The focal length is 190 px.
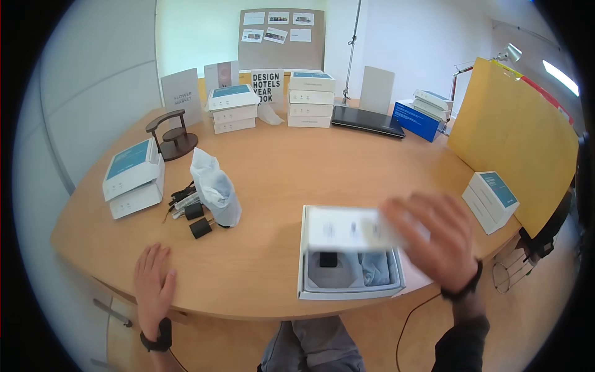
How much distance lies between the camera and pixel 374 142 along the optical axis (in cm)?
71.1

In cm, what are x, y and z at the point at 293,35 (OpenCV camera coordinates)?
(-11.5, -194.5, 199.7)

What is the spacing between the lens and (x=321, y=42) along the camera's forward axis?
205.1 centimetres

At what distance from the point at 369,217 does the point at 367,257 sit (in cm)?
14.2

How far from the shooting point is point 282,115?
885 mm

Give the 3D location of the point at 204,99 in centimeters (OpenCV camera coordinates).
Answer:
(-46.4, -38.4, 75.1)

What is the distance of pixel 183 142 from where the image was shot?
2.087 feet

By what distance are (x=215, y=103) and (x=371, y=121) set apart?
0.843m

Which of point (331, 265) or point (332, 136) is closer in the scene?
point (331, 265)

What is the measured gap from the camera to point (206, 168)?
1.126 feet

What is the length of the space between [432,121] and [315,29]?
2.157m

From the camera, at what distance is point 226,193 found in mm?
322

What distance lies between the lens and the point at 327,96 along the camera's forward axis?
682 millimetres

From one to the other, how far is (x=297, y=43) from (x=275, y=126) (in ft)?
6.902

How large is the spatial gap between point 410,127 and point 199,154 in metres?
0.939

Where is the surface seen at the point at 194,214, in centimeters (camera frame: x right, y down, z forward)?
(-24.2, 7.5, 37.3)

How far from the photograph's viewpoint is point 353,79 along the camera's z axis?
264.1 centimetres

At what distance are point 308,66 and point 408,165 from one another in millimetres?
2224

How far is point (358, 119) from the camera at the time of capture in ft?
3.489
